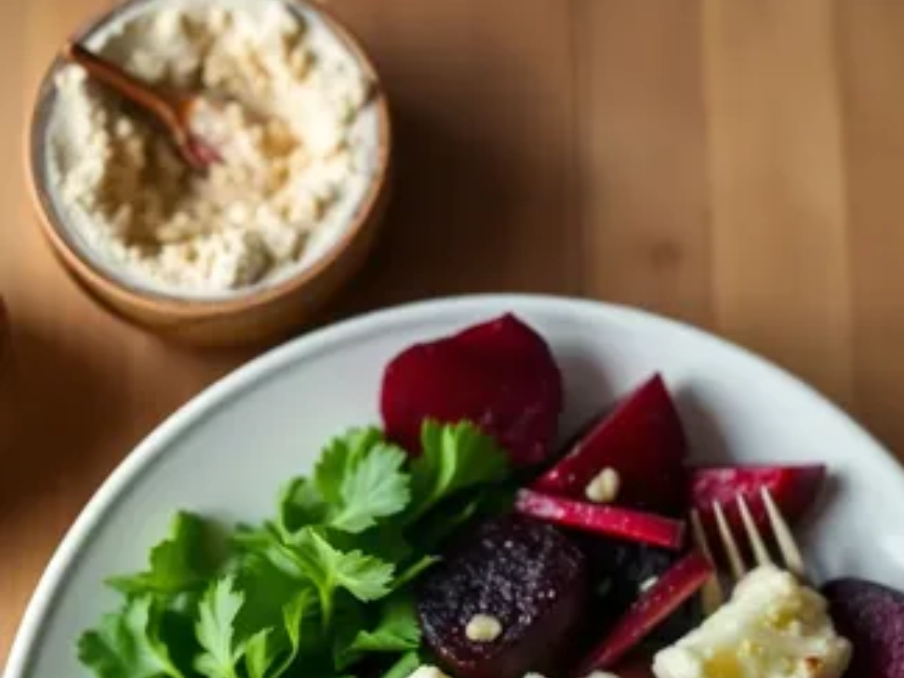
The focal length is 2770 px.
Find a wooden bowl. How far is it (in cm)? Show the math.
Pixel: (241, 305)
Opposite edges: (29, 166), (366, 255)
Size in the image = sqrt((366 - 29)^2 + (255 - 166)^2) = 349 px
Actual size: about 8.4 cm
Distance from the camera = focal length * actual size / size in the image = 2770 * 8.4 / 349 = 66.7 cm
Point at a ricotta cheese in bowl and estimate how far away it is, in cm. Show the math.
Pixel: (238, 110)
Opposite edges: (62, 224), (364, 62)
Size in the image = sqrt((364 - 62)^2 + (224 - 62)^2) = 343 px
Actual size: about 8.4 cm
Distance from the camera = focal length * actual size / size in the image = 2770 * 8.4 / 343 = 67.8 cm
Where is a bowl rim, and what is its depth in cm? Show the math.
Pixel: (174, 299)
Opposite edges: (59, 258), (369, 57)
Size in the image = sqrt((369 - 59)^2 + (258 - 57)^2) = 369 px
Actual size: about 8.8 cm
Distance from the camera = focal length * actual size / size in the image = 2770 * 8.8 / 369 = 66.1 cm
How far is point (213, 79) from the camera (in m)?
0.683
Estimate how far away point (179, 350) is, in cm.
69.6
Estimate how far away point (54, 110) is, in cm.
67.2
